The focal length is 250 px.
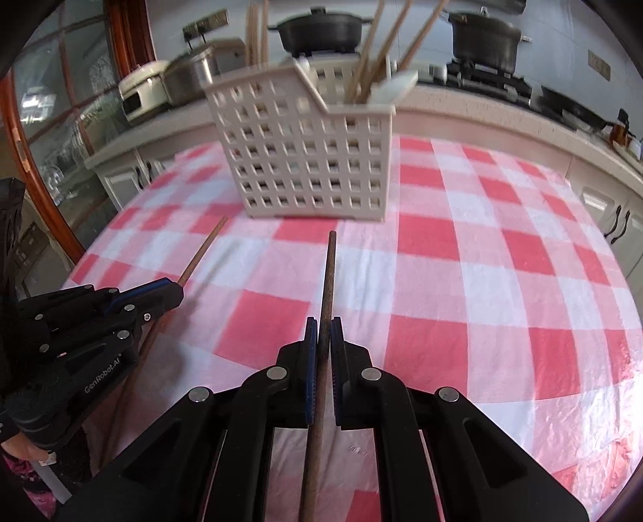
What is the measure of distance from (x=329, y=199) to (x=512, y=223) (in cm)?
20.3

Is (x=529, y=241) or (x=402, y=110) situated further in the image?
(x=402, y=110)

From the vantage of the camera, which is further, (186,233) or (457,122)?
(457,122)

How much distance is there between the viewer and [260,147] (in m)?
0.185

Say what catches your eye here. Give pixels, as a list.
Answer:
- darker chopstick [328, 277]

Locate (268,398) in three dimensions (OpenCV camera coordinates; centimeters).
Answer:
(-1.7, 4.1, 6.8)

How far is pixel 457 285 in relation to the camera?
0.170 metres

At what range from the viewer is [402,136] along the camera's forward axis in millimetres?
382

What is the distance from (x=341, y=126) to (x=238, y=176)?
107mm

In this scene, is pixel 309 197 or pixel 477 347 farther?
pixel 309 197

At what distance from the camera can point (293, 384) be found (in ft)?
0.250

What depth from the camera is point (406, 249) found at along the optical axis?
20.1 centimetres

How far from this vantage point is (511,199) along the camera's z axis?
0.784ft

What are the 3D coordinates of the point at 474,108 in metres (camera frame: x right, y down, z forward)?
(0.249, -0.260, 0.291)

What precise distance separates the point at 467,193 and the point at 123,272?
0.421 meters

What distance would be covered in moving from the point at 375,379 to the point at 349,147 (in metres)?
0.161

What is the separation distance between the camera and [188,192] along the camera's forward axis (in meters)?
0.326

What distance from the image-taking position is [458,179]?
27.4 cm
